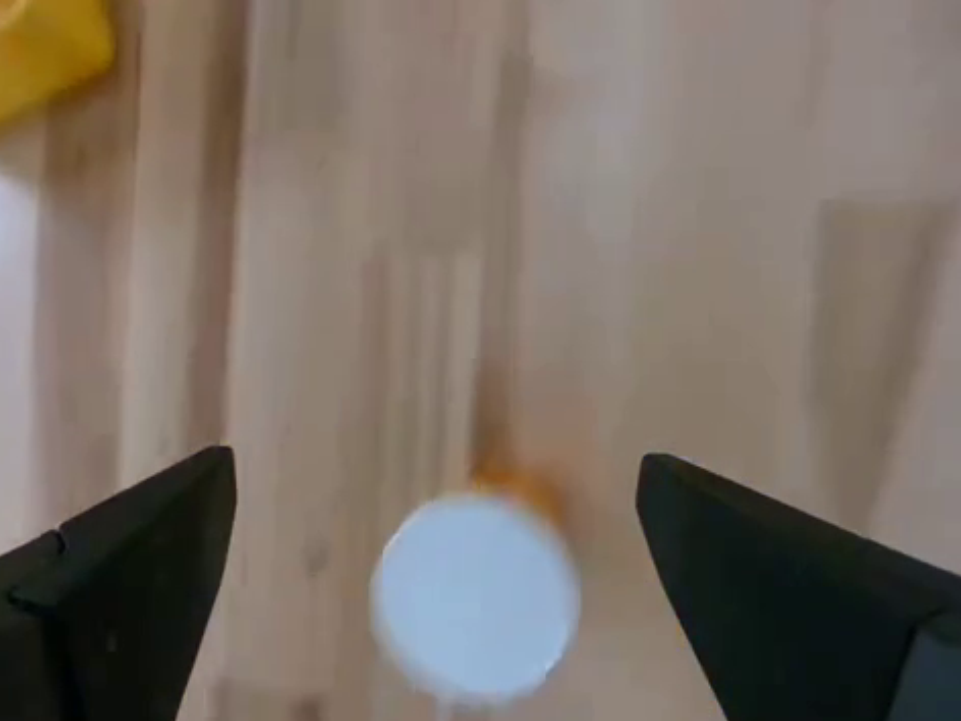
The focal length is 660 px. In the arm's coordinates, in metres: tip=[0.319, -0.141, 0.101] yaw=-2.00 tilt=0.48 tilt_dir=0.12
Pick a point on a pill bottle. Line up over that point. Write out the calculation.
Pill bottle: at (475, 587)
Spot straight below the gripper: (508, 451)
Offset right in the picture ~ -0.001 m
Offset up in the picture ~ -0.027 m
Picture right, in the arm's axes = (cos(yaw), sin(yaw)) = (cos(-2.00), sin(-2.00)) = (-0.416, -0.909)
Picture up, in the arm's axes = (-sin(yaw), cos(yaw)) = (0.909, -0.416)
Move = offset right * picture right + offset up * picture up = -0.001 * (-0.416, -0.909) + (-0.027) * (0.909, -0.416) = (-0.024, 0.012) m
Target = tip + move = (0.319, -0.141) + (-0.024, 0.012) = (0.295, -0.129) m
Length of the move = sqrt((-0.024)**2 + 0.012**2) = 0.027 m
Lined up before moving (within 0.02 m)? 0.027 >= 0.02, so no
